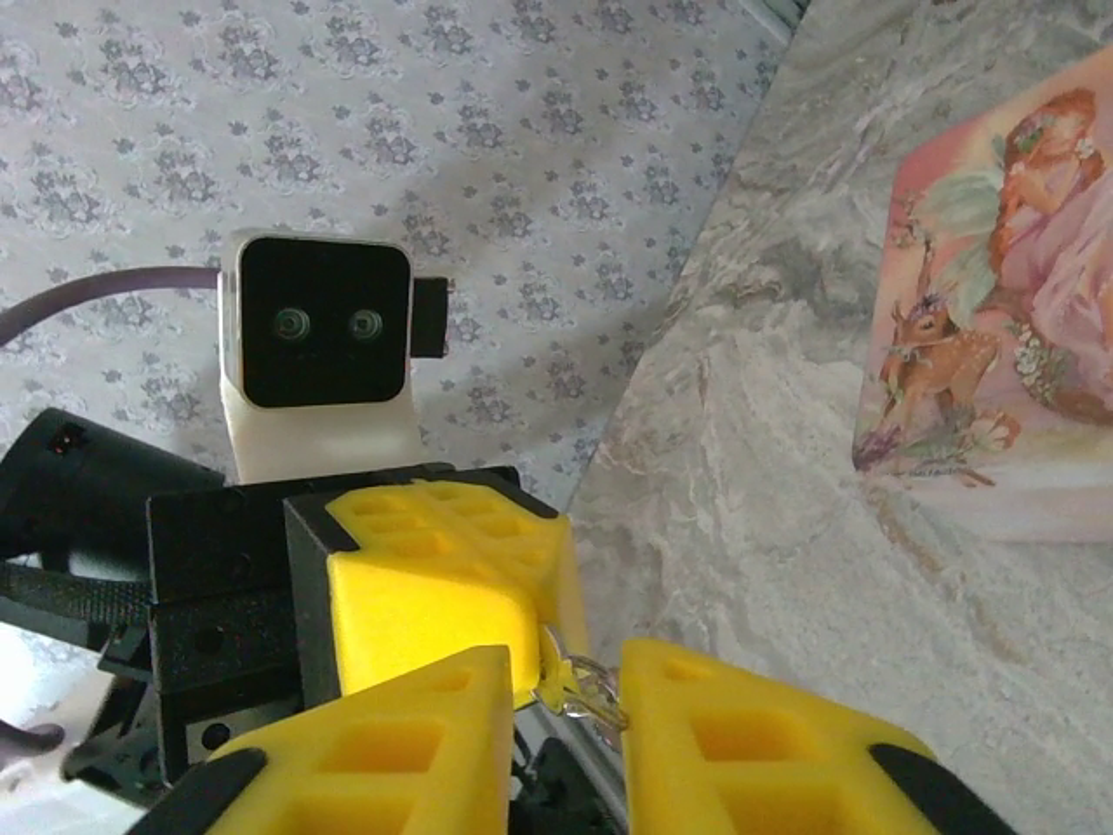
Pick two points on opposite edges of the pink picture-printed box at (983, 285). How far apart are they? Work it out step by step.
Real size: about 18.9 cm
Opposite edges: (983, 115), (983, 534)
Size in pixels = 534 - 115 = 419 px
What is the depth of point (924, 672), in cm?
31.0
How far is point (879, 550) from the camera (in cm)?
35.6
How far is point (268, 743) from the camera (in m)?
0.066
